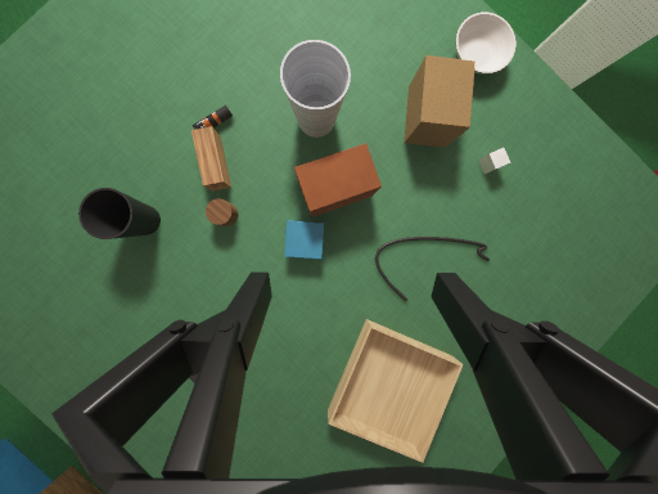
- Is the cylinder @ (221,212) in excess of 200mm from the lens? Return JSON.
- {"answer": true}
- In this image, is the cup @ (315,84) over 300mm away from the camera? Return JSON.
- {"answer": true}
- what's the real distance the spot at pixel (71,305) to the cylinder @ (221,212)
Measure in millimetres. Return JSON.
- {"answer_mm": 299}
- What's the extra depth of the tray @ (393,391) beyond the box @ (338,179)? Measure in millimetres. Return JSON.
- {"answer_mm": 61}
